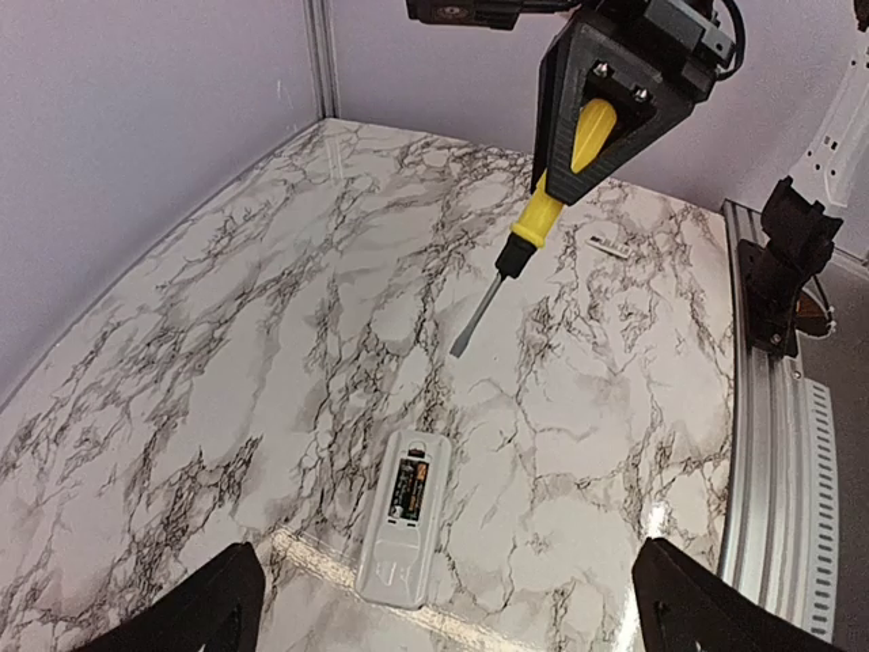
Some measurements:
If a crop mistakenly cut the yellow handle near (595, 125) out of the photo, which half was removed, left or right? right
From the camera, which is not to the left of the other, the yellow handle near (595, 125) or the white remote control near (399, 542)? the yellow handle
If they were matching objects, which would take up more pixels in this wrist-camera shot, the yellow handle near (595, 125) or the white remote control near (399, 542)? the yellow handle
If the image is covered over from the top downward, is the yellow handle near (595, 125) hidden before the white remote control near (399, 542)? yes
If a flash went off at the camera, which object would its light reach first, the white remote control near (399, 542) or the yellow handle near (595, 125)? the yellow handle
